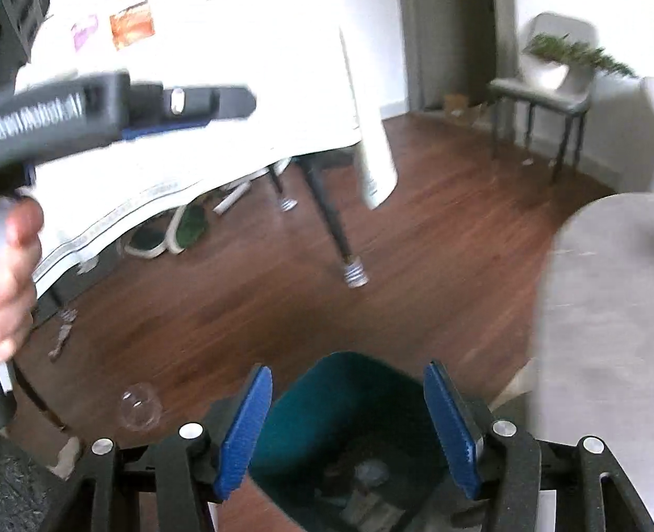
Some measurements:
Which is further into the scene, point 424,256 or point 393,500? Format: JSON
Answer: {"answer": "point 424,256"}
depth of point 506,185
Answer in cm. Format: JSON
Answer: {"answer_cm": 120.6}
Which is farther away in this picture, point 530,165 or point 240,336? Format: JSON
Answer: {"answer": "point 530,165"}
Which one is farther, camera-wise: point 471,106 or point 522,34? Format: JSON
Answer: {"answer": "point 471,106"}
